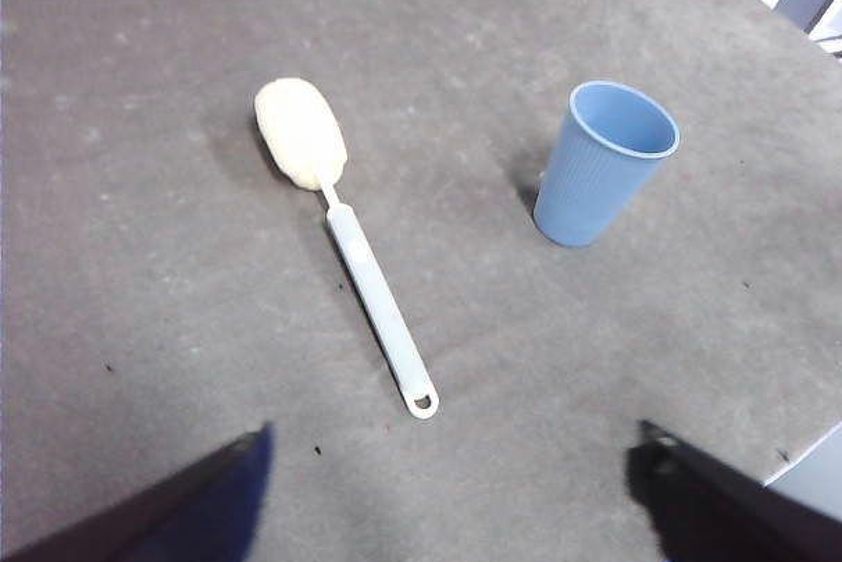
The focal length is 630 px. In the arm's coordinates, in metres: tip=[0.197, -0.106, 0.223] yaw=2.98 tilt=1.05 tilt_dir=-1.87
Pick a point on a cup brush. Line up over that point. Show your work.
Cup brush: at (348, 233)
Going straight down, the gripper lands: below the picture
Error right in the picture ~ -0.029 m
Error up in the picture ~ 0.251 m
Picture right, in the arm's axes = (cos(yaw), sin(yaw)) = (cos(2.98), sin(2.98)) = (-0.987, 0.161)
Picture up, in the arm's axes = (-sin(yaw), cos(yaw)) = (-0.161, -0.987)
Move = error right * picture right + error up * picture up = -0.029 * (-0.987, 0.161) + 0.251 * (-0.161, -0.987) = (-0.012, -0.252) m
New position = tip + move = (0.197, -0.106) + (-0.012, -0.252) = (0.185, -0.358) m
Length of the move = sqrt((-0.012)**2 + (-0.252)**2) = 0.252 m
Lined up already (within 0.02 m)? 0.252 >= 0.02, so no
